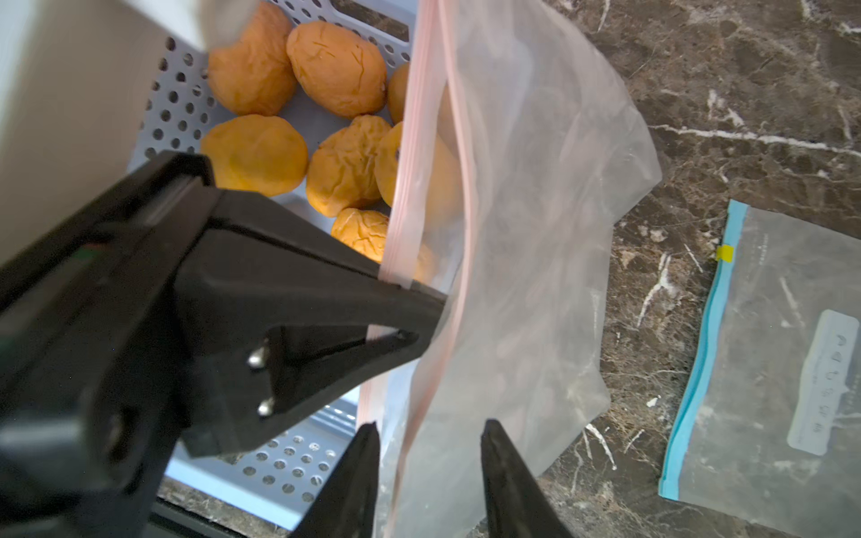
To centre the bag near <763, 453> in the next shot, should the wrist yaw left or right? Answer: Right.
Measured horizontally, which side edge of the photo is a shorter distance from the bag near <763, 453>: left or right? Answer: Right.
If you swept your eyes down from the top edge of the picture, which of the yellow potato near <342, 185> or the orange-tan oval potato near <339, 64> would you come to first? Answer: The orange-tan oval potato.
